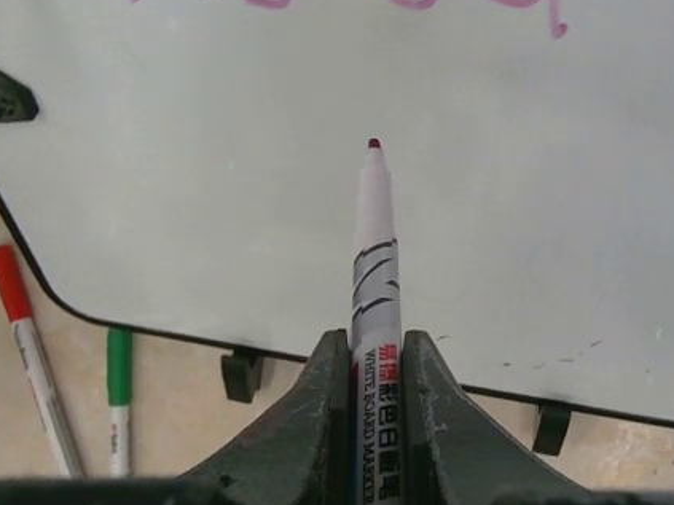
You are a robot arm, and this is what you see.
**Question:** Please report the distance between the lens and point (553, 180). Use centimeters.
**Answer:** 22.2 centimeters

**Question:** Distance, point (523, 109) to point (279, 257) in centimeters?
**Answer:** 12.3 centimeters

**Question:** Can you measure point (553, 180) to point (510, 96) in centimeters?
**Answer:** 3.5 centimeters

**Question:** Looking at this photo, what's the depth of point (279, 257) in centimeters?
**Answer:** 28.7 centimeters

**Question:** What distance separates point (392, 386) from point (438, 120) in centimeters?
**Answer:** 12.4 centimeters

**Question:** Where along the depth axis is point (438, 120), counting from the camera in centimeters?
**Answer:** 21.7 centimeters

**Question:** depth from camera for point (392, 309)
Use centimeters.
**Answer:** 13.5 centimeters

